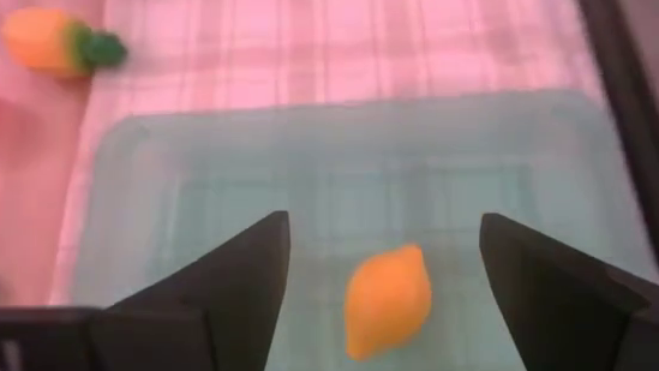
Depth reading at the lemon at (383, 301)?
about 7.9in

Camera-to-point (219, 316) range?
about 2.6in

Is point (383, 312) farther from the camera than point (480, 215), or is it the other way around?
point (480, 215)

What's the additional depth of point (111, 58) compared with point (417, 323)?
about 3.1in

